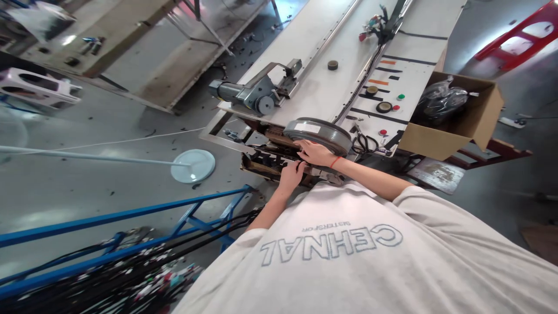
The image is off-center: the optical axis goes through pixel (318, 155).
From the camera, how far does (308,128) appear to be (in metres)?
0.361

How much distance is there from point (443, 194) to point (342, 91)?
126.7cm

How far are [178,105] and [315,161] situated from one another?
7.748 feet

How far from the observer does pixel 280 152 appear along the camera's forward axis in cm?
100.0

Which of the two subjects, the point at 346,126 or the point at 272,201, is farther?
the point at 346,126

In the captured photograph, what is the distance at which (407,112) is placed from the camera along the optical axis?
0.554 meters

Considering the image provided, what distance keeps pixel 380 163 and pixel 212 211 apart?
1803 mm

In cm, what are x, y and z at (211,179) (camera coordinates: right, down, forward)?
(-118.9, 35.5, 153.4)

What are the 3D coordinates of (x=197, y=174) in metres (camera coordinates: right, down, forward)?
(-1.349, 0.287, 1.535)

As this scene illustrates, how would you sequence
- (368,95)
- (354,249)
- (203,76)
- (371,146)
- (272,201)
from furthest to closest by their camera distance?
(203,76)
(368,95)
(371,146)
(272,201)
(354,249)

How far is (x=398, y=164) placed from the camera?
1.322 m

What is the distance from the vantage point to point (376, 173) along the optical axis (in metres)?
0.342

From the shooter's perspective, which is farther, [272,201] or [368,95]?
[368,95]

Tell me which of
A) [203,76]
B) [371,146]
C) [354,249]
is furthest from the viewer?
[203,76]

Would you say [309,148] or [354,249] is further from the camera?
[309,148]

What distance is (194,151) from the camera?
1.651m

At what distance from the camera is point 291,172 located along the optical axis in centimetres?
42.5

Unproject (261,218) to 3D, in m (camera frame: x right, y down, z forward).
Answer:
(-0.150, 0.218, 0.360)

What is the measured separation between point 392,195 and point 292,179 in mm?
271

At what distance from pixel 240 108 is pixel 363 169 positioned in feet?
2.131

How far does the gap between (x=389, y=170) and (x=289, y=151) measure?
100.2cm

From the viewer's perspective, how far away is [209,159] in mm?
1537

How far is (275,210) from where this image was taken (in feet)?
1.218
